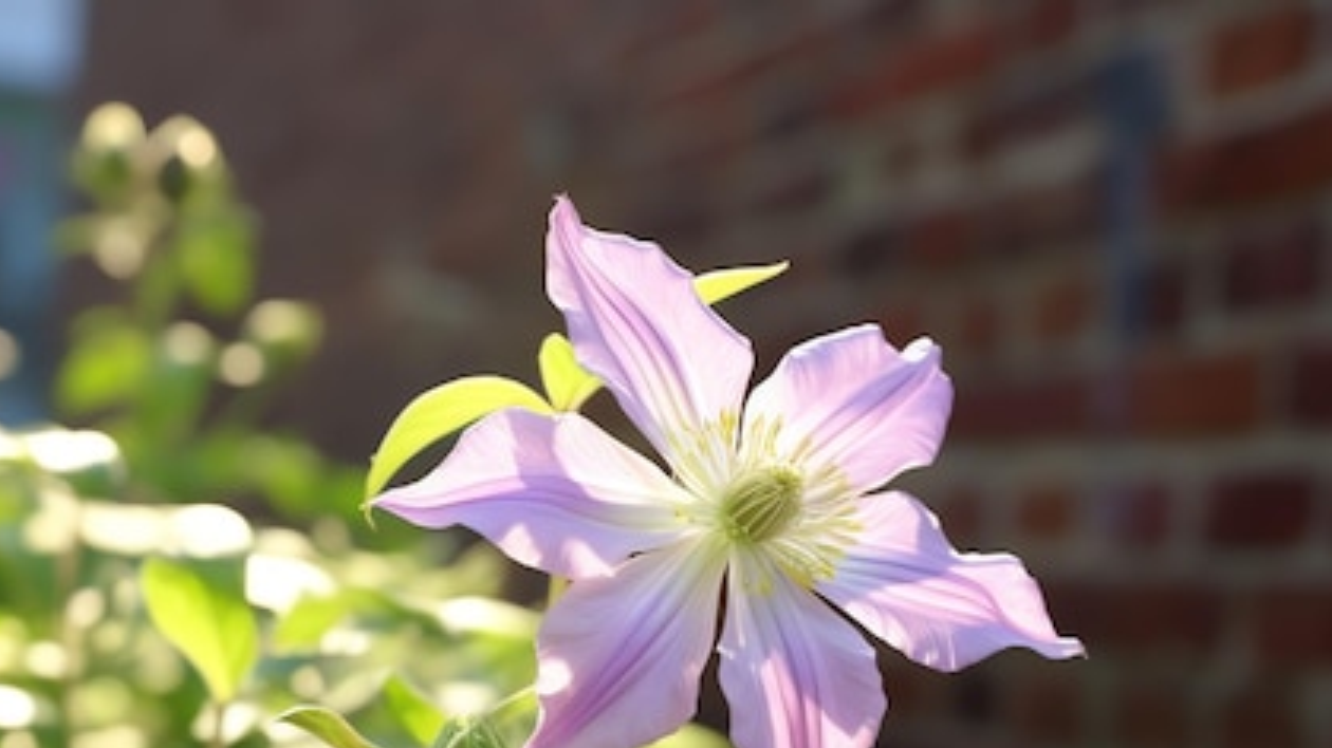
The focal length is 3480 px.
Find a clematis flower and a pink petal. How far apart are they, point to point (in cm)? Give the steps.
Clematis flower: pixel (724, 537), depth ≈ 54.4 cm
Pink petal: pixel (547, 492), depth ≈ 52.0 cm
Gap in the image plane ≈ 2.8 cm
Depth gap = 54.4 − 52.0 = 2.4 cm
Straight-line distance = √(gap in the image plane² + depth gap²) = √(2.8² + 2.4²) = 3.7 cm
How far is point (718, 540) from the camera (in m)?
0.543
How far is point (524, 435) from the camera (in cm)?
51.7
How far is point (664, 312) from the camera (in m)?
0.530
